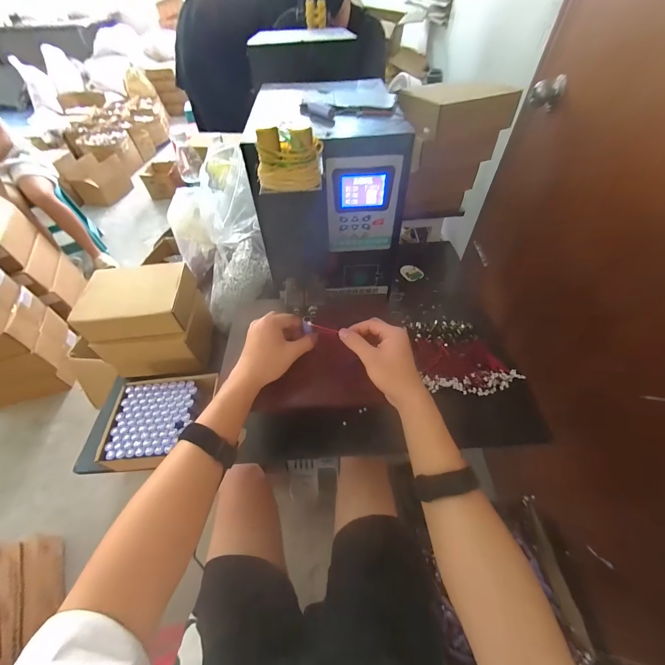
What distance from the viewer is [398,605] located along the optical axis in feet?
1.35

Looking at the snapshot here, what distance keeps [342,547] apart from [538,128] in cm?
113.5

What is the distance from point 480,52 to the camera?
4.341ft

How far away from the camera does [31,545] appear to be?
0.88 metres

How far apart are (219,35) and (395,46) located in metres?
1.00

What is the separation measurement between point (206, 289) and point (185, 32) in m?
1.39

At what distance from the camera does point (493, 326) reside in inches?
39.04

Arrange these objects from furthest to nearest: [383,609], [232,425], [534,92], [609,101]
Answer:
[534,92] → [609,101] → [383,609] → [232,425]

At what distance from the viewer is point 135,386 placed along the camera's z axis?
519 mm

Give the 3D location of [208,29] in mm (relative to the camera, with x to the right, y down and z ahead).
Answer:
(-536, -1308, 1280)

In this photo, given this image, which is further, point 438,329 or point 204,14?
point 204,14

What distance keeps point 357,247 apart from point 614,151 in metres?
0.55

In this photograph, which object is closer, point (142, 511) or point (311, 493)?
point (142, 511)

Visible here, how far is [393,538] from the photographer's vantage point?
0.45 meters

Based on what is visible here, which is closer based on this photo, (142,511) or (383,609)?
(142,511)

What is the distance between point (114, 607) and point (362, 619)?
325 mm

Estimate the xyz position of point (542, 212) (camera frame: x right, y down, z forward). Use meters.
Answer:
(0.570, -0.327, 0.805)

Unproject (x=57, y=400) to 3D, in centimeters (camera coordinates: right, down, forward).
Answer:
(-120.6, 29.8, 130.0)

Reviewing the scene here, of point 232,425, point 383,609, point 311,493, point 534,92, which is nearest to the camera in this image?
point 232,425

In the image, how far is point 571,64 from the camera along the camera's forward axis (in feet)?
2.30

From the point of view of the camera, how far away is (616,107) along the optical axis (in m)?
0.59

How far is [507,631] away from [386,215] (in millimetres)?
497

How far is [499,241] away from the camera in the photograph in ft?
3.33
